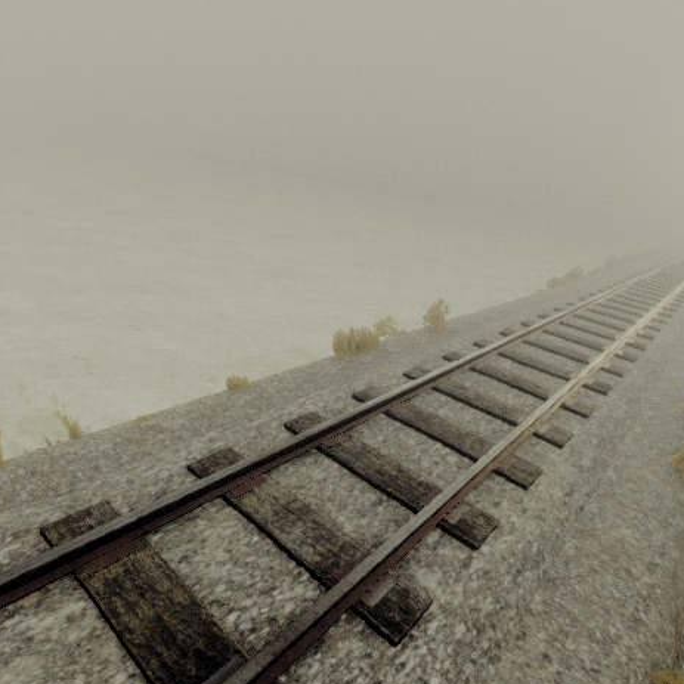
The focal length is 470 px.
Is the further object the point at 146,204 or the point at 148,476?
the point at 146,204

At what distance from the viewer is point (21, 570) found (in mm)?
2891

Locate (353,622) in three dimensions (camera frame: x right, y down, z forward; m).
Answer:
(0.08, 2.08, 3.40)

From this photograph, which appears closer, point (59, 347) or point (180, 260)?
point (59, 347)

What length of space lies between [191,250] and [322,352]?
10.2 metres

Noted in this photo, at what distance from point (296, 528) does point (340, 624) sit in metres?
0.92

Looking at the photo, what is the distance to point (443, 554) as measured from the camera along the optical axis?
427cm

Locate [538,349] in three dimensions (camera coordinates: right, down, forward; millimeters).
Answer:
(4171, 194, 10665)

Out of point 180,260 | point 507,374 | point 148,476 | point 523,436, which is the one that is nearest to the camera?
point 148,476

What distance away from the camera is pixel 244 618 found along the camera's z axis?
10.5ft

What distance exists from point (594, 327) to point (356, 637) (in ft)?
40.6

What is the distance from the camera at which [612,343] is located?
12.3m

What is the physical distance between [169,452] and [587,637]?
4.15 meters

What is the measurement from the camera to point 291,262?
2030 cm

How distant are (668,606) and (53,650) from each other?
17.3 feet

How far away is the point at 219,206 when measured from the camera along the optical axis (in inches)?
1220

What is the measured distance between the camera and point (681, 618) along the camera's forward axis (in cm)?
494

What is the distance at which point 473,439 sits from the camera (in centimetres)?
623

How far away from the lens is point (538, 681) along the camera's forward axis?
346 cm

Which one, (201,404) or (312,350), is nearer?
(201,404)

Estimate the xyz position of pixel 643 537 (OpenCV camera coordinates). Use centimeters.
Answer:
(328, 216, 543)

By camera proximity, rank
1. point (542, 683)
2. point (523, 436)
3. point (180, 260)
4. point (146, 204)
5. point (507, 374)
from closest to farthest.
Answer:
1. point (542, 683)
2. point (523, 436)
3. point (507, 374)
4. point (180, 260)
5. point (146, 204)

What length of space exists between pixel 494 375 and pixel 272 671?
21.7 ft
